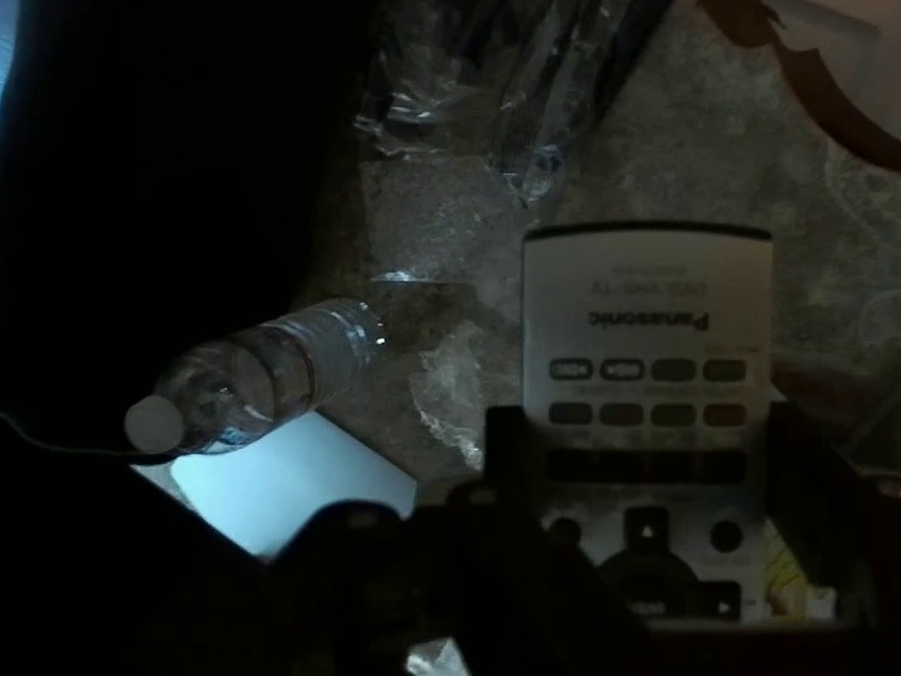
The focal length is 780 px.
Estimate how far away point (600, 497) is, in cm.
15.7
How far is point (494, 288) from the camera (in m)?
0.50
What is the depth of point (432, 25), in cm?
42.0
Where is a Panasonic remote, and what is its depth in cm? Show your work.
Pixel: (647, 292)
Endpoints: (528, 421), (766, 421)
Size in pixels = 766 - 528 = 238 px
Real size ≈ 4.7 cm
Distance = focal length * real size / size in pixels = 780 * 4.7 / 238 = 15.4 cm
